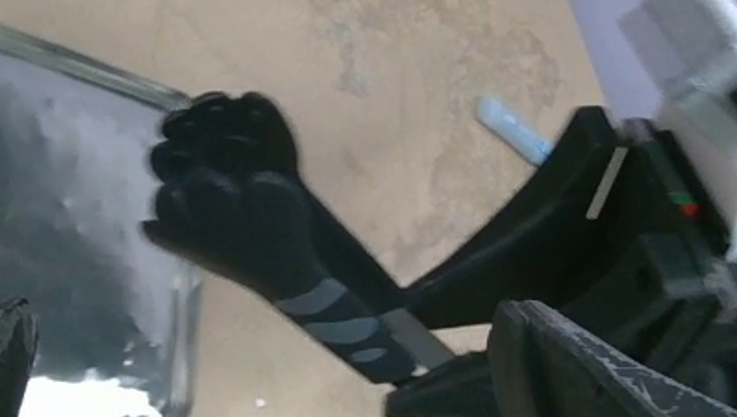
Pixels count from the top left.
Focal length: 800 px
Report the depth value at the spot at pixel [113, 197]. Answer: Approximately 40.0 cm.
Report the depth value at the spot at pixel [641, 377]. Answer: Approximately 11.0 cm.
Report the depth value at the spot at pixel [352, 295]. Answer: Approximately 24.7 cm.
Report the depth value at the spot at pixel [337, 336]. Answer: Approximately 25.8 cm.
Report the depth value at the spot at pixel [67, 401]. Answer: Approximately 36.2 cm.
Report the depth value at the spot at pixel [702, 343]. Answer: Approximately 26.0 cm.
